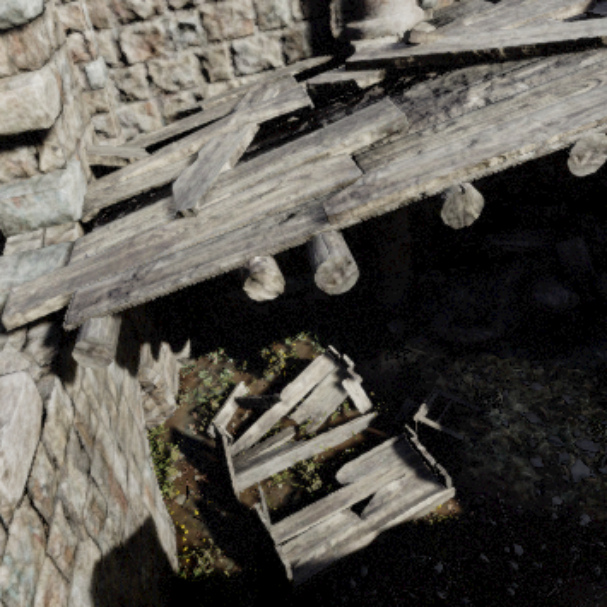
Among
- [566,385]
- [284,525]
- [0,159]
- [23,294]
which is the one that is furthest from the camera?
[566,385]

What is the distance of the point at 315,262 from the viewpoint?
3.69 meters

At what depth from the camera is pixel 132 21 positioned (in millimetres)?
6537

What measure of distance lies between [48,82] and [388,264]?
544 cm

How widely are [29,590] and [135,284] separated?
209cm

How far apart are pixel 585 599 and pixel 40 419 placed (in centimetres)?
568

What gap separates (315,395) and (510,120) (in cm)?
511

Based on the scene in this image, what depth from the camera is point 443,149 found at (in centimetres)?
410

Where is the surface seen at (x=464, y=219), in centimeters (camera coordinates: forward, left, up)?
(387, -109, 59)

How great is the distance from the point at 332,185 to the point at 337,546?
4438 millimetres

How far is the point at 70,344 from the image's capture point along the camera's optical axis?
4820mm

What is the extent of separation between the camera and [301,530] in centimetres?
679

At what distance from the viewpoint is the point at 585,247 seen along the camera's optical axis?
27.7 ft

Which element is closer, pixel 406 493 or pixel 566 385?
pixel 406 493

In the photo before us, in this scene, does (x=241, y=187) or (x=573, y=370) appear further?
(x=573, y=370)

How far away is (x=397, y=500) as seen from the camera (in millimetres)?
6869

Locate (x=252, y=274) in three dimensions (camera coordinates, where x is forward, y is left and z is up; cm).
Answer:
(376, 37, 21)

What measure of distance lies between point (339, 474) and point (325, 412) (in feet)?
3.56

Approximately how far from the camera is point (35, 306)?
434 centimetres

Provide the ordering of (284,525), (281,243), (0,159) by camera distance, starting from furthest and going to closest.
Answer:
(284,525) → (0,159) → (281,243)

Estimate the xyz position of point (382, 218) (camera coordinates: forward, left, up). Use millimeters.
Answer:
(8231, -1138, 1294)

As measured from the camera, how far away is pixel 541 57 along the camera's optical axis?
16.2 feet

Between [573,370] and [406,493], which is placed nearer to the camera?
[406,493]
